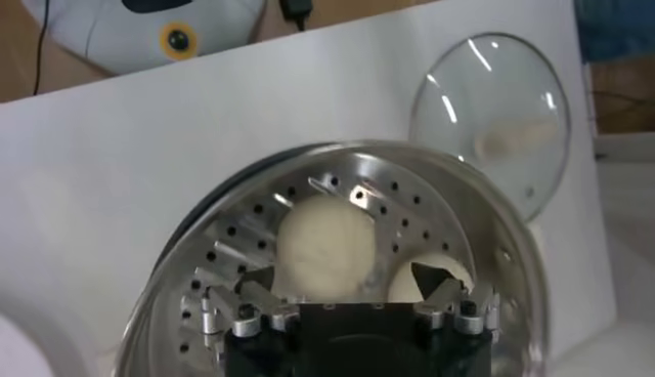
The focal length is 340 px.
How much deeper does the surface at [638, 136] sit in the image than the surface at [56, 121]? 29.3 inches
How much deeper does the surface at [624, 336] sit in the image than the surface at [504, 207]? 13.7 inches
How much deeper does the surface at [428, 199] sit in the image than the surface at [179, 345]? 1.9 inches
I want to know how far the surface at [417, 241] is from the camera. 11.6 inches
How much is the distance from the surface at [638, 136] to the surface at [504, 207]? 48.3 inches
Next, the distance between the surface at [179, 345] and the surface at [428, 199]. 8.9 inches
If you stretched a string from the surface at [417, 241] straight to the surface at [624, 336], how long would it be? 22.2 inches
